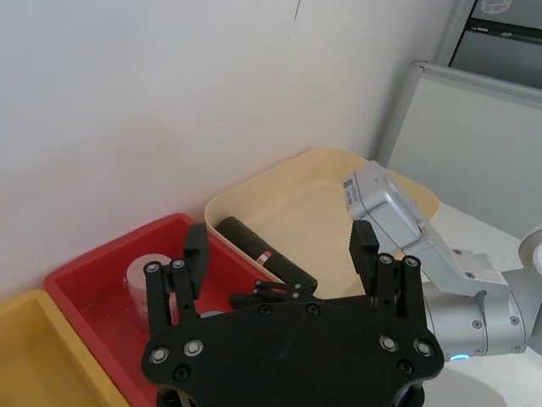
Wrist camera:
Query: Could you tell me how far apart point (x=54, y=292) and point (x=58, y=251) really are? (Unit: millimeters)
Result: 42
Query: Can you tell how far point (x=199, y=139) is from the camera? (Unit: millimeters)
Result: 446
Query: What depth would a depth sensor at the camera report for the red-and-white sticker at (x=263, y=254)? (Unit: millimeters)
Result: 460
